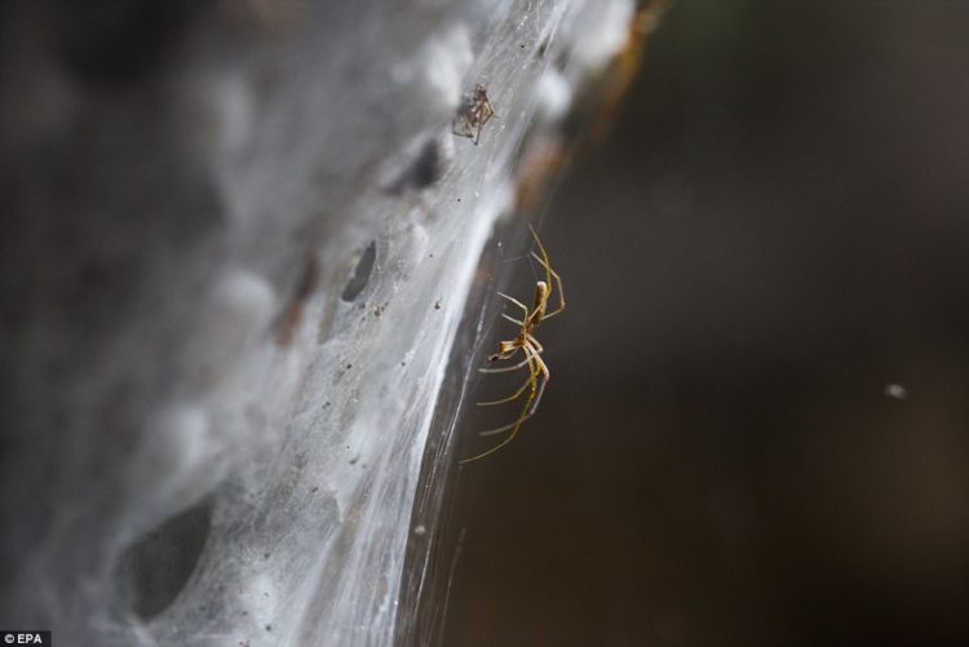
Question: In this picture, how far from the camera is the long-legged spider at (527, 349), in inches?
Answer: Approximately 5.5 inches.

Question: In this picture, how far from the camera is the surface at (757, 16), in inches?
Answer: Approximately 6.5 inches.

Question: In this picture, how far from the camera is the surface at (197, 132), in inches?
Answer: Approximately 3.6 inches.

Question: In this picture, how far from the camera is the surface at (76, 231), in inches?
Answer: Approximately 3.5 inches.

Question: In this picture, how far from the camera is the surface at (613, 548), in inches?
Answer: Approximately 6.6 inches.

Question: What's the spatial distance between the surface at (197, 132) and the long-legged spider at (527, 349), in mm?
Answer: Roughly 61 millimeters.

